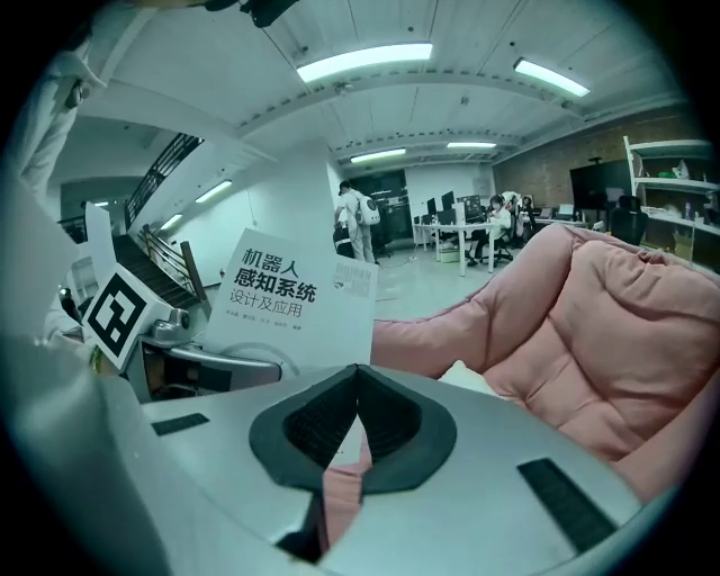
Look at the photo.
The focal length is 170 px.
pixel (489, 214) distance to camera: 2.10 metres
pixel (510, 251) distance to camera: 2.38 metres
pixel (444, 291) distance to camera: 1.92 metres
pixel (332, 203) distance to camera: 3.00 metres
